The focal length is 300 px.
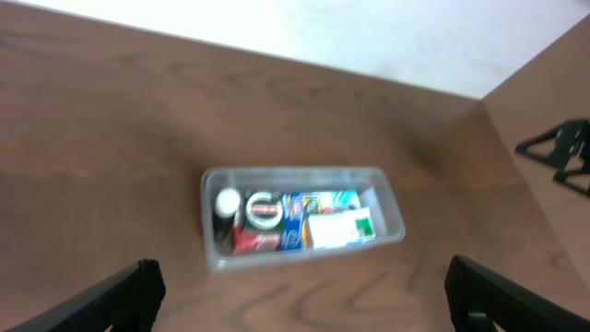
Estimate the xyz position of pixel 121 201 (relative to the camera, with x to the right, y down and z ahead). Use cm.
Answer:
(-26.3, 5.2, 44.5)

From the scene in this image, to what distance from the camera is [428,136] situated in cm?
82.2

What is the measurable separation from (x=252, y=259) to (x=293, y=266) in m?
0.08

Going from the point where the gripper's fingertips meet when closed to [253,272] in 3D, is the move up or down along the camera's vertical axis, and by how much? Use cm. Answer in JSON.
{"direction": "down", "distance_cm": 13.2}

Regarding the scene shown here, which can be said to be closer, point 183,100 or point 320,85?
point 183,100

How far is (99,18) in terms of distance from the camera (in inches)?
22.96

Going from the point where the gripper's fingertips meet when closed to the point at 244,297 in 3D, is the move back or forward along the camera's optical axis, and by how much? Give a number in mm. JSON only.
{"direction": "forward", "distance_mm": 350}

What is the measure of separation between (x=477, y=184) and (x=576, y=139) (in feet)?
1.52

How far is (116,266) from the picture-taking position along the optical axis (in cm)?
40.3

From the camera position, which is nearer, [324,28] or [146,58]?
[146,58]

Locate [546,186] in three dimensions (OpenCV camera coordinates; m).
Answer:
(0.723, 0.058, 0.859)

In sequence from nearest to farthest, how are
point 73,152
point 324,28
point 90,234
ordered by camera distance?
point 90,234, point 73,152, point 324,28

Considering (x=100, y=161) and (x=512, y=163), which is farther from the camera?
(x=512, y=163)

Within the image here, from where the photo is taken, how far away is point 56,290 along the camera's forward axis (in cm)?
36.7

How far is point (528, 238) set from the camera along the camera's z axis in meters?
0.77

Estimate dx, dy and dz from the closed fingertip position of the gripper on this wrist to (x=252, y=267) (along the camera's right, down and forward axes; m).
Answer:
(-0.070, 0.125, 0.375)

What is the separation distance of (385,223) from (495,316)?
0.48m

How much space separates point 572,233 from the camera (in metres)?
0.80

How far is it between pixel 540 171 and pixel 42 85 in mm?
1209

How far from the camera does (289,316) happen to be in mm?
456

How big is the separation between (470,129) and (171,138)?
0.86 m

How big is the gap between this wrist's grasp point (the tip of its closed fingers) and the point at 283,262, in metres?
0.42

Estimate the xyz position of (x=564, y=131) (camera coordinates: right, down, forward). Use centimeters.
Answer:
(33.8, -4.5, 37.4)

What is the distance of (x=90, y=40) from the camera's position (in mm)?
560

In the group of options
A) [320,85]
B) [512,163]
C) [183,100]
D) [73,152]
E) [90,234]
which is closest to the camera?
[90,234]

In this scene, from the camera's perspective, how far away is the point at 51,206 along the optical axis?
40.8 centimetres

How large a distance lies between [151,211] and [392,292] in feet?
1.43
